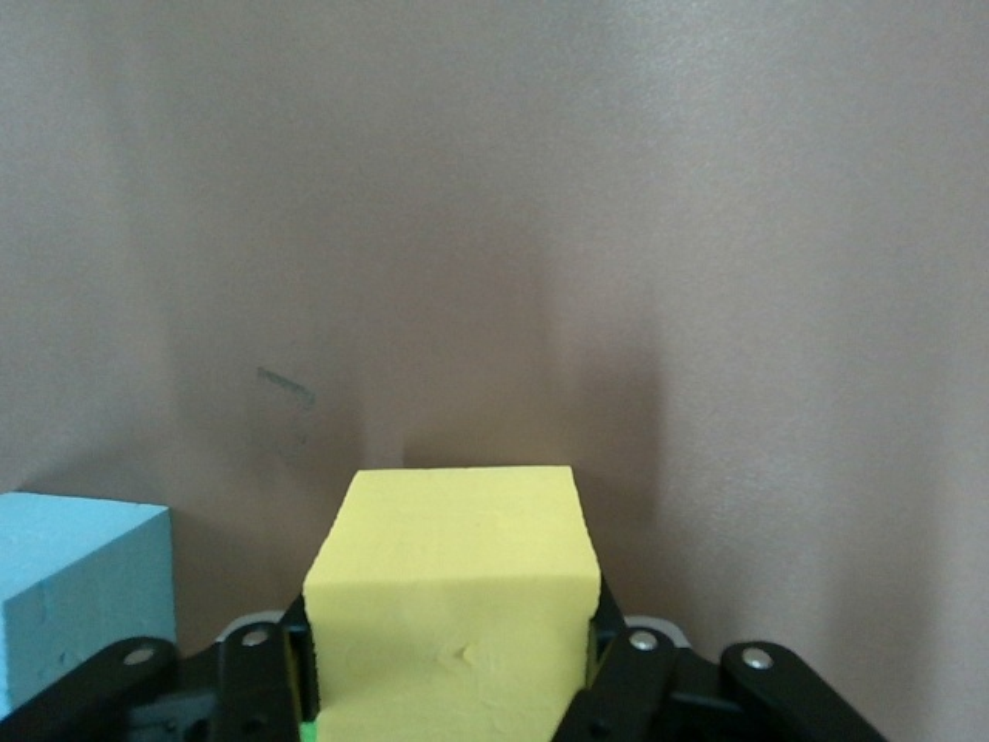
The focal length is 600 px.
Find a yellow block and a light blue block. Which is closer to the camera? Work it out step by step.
Yellow block: pixel (452, 588), depth ≈ 11.8 cm
Light blue block: pixel (84, 563), depth ≈ 16.2 cm
Comparison: 11.8 < 16.2
Closer: yellow block
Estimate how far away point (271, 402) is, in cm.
18.5
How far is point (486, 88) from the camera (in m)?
0.162
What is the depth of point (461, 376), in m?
0.176
